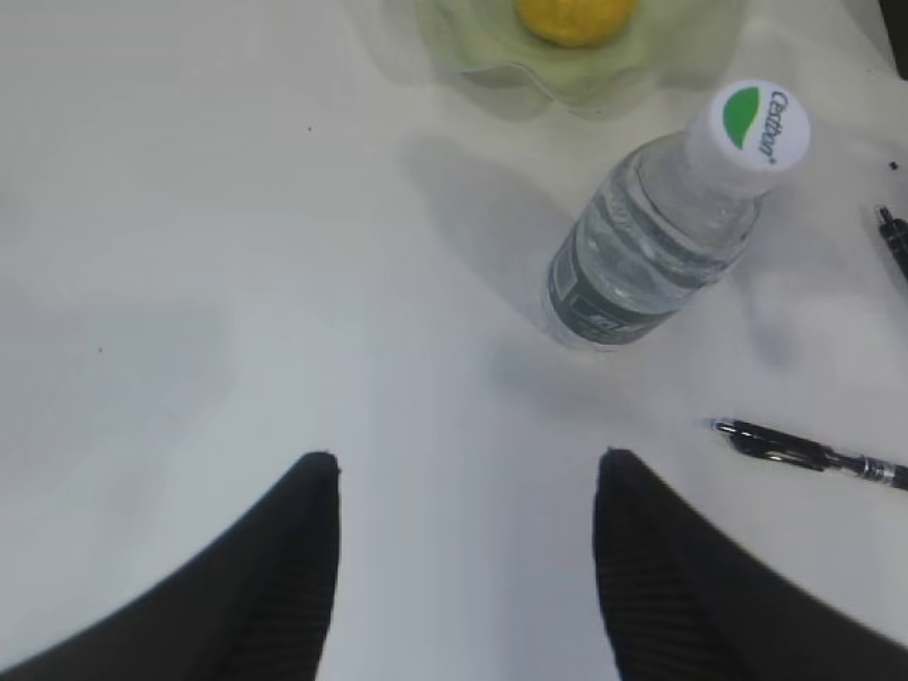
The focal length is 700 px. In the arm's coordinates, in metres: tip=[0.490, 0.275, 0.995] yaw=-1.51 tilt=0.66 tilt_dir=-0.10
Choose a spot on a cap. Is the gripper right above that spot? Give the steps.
Cap: at (752, 135)
Going straight down, the gripper lands at: (403, 512)
Error right in the picture: about 0.086 m
Error up in the picture: about 0.103 m
Picture right, in the arm's axes = (cos(yaw), sin(yaw)) = (cos(-1.51), sin(-1.51)) = (0.061, -0.998)
Picture up, in the arm's axes = (-sin(yaw), cos(yaw)) = (0.998, 0.061)
Move = error right * picture right + error up * picture up = 0.086 * (0.061, -0.998) + 0.103 * (0.998, 0.061) = (0.108, -0.080) m
New position = tip + move = (0.490, 0.275) + (0.108, -0.080) = (0.598, 0.195) m
Distance to move = sqrt(0.108^2 + (-0.080)^2) = 0.134 m
Lined up (within 0.02 m)? 0.134 >= 0.02, so no
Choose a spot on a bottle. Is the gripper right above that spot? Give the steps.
Bottle: at (670, 220)
Going straight down, the gripper lands at: (403, 512)
Error right in the picture: about 0.080 m
Error up in the picture: about 0.095 m
Picture right, in the arm's axes = (cos(yaw), sin(yaw)) = (cos(-1.51), sin(-1.51)) = (0.061, -0.998)
Picture up, in the arm's axes = (-sin(yaw), cos(yaw)) = (0.998, 0.061)
Move = error right * picture right + error up * picture up = 0.080 * (0.061, -0.998) + 0.095 * (0.998, 0.061) = (0.100, -0.074) m
New position = tip + move = (0.490, 0.275) + (0.100, -0.074) = (0.590, 0.201) m
Distance to move = sqrt(0.100^2 + (-0.074)^2) = 0.124 m
Lined up (within 0.02 m)? 0.124 >= 0.02, so no
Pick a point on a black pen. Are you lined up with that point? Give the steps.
Black pen: at (755, 440)
Going straight down, the gripper lands at: (403, 512)
Error right in the picture: about 0.174 m
Error up in the picture: about 0.038 m
Picture right, in the arm's axes = (cos(yaw), sin(yaw)) = (cos(-1.51), sin(-1.51)) = (0.061, -0.998)
Picture up, in the arm's axes = (-sin(yaw), cos(yaw)) = (0.998, 0.061)
Move = error right * picture right + error up * picture up = 0.174 * (0.061, -0.998) + 0.038 * (0.998, 0.061) = (0.049, -0.171) m
New position = tip + move = (0.490, 0.275) + (0.049, -0.171) = (0.539, 0.104) m
Distance to move = sqrt(0.049^2 + (-0.171)^2) = 0.178 m
Lined up (within 0.02 m)? 0.178 >= 0.02, so no
